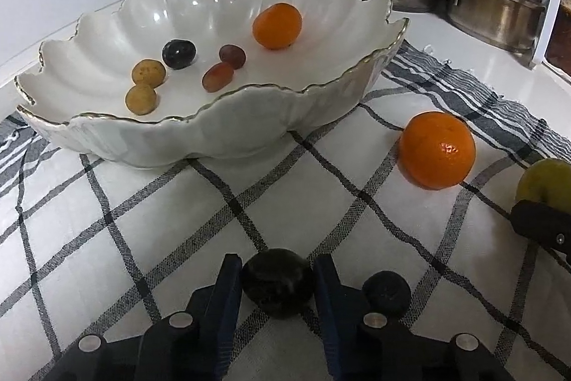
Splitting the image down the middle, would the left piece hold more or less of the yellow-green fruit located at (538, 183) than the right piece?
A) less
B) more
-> A
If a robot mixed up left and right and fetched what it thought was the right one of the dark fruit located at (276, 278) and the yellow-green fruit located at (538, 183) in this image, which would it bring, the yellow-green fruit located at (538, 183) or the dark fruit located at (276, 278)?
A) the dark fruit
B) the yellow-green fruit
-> A
